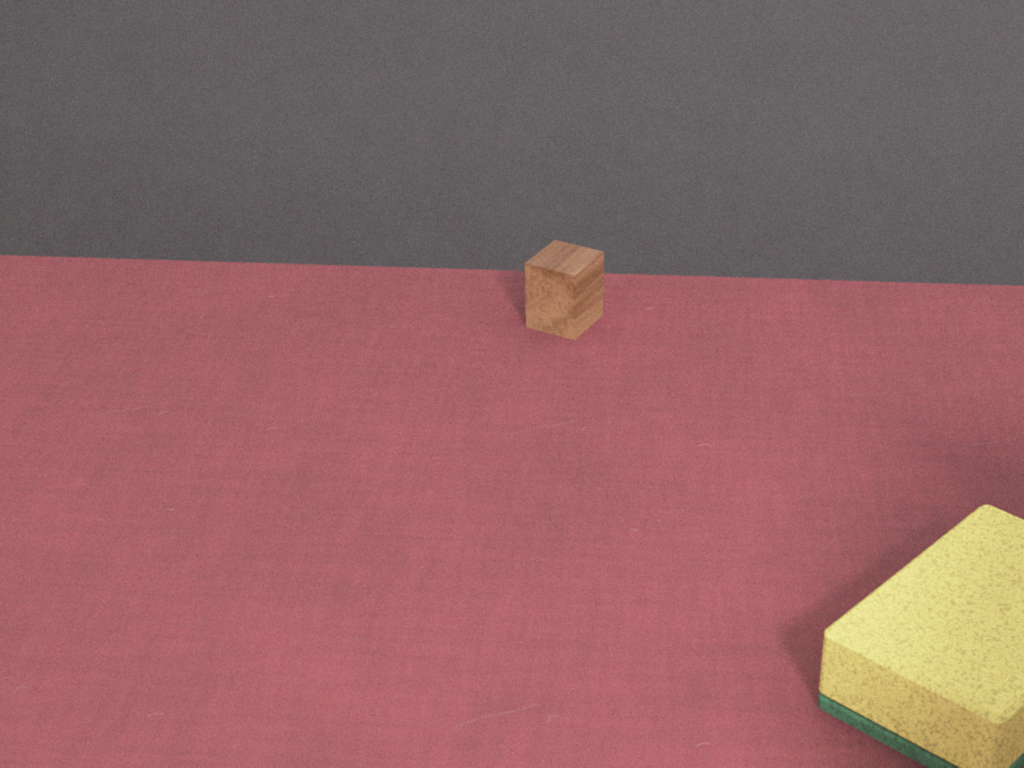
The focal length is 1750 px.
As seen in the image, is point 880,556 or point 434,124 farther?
point 434,124

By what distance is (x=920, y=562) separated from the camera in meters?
0.61

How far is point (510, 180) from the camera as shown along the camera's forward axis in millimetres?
1143

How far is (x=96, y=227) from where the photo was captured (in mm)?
1190

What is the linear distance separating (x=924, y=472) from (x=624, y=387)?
0.14 meters

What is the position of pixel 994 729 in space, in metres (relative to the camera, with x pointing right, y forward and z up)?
(0.151, 0.546, -0.108)

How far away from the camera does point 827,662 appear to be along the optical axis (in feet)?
1.93

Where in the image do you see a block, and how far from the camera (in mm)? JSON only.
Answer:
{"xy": [564, 289], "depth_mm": 818}

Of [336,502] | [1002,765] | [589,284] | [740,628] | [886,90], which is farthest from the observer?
[886,90]

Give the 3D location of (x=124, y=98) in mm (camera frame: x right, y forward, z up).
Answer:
(-253, 1140, 186)

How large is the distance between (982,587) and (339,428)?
29.2cm

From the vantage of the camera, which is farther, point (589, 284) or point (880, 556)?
point (589, 284)

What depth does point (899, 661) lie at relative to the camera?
568 mm

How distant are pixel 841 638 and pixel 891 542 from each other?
113 millimetres

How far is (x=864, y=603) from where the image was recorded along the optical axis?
595mm

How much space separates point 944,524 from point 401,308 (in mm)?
295

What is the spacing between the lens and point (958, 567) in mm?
611

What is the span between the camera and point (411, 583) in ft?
2.18
